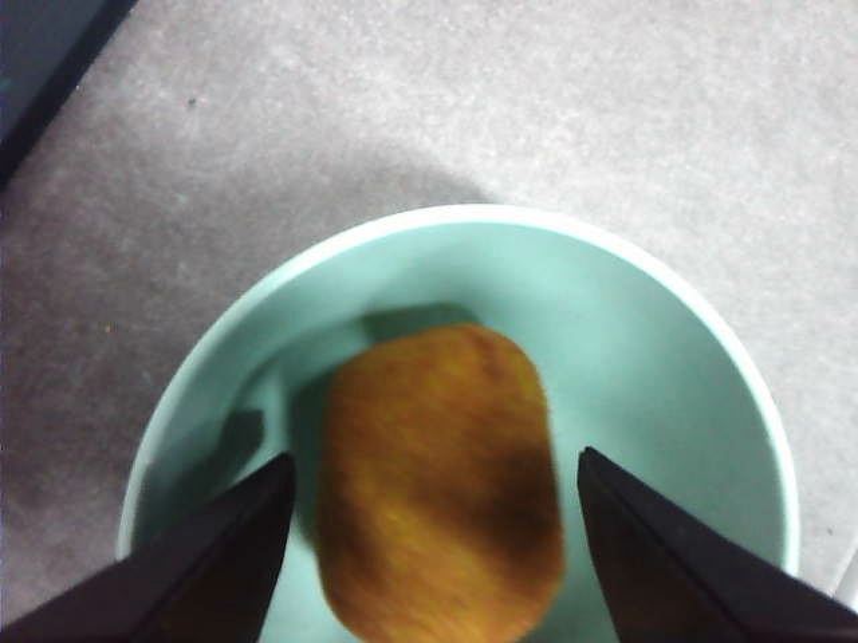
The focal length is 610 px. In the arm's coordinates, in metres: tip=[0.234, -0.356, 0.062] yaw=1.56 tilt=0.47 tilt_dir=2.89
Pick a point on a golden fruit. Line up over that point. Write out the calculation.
Golden fruit: at (440, 486)
Going straight down, the gripper lands at: (444, 468)
Offset right in the image ≈ -0.002 m
Offset up in the image ≈ -0.002 m
Image right, in the arm's axes = (cos(yaw), sin(yaw)) = (cos(1.56), sin(1.56)) = (0.011, 1.000)
Image up, in the arm's axes = (-sin(yaw), cos(yaw)) = (-1.000, 0.011)
Move = offset right × image right + offset up × image up = -0.002 × (0.011, 1.000) + (-0.002) × (-1.000, 0.011) = (0.002, -0.002) m
Goal = tip + move = (0.234, -0.356) + (0.002, -0.002) = (0.236, -0.358) m
Length of the move = √(0.002² + (-0.002)²) = 0.003 m
Lined up before moving (within 0.02 m)? 0.003 < 0.02, so yes
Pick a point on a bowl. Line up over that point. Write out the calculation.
Bowl: at (644, 350)
Going straight down, the gripper lands at: (444, 468)
Offset right in the image ≈ 0.045 m
Offset up in the image ≈ 0.024 m
Image right, in the arm's axes = (cos(yaw), sin(yaw)) = (cos(1.56), sin(1.56)) = (0.011, 1.000)
Image up, in the arm's axes = (-sin(yaw), cos(yaw)) = (-1.000, 0.011)
Move = offset right × image right + offset up × image up = 0.045 × (0.011, 1.000) + 0.024 × (-1.000, 0.011) = (-0.024, 0.045) m
Goal = tip + move = (0.234, -0.356) + (-0.024, 0.045) = (0.210, -0.311) m
Length of the move = √((-0.024)² + 0.045²) = 0.051 m
Lined up before moving (within 0.02 m)? 0.051 ≥ 0.02, so no
